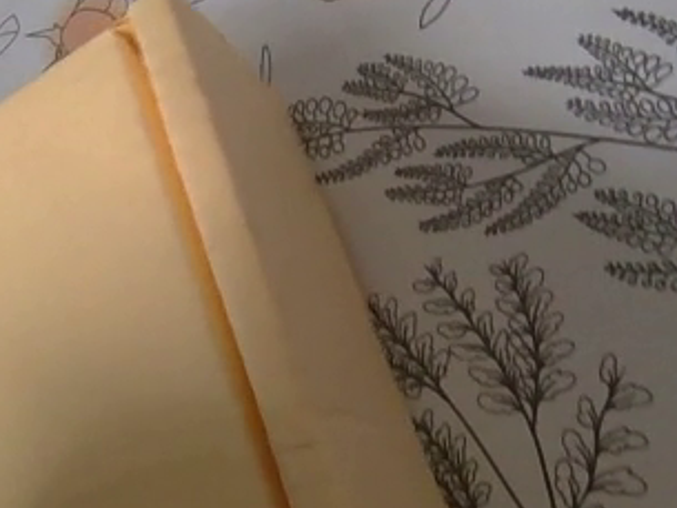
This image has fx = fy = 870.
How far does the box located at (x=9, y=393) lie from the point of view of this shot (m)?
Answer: 0.098 m
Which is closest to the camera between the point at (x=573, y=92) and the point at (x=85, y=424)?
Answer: the point at (x=85, y=424)
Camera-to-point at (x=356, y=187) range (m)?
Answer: 0.133 m
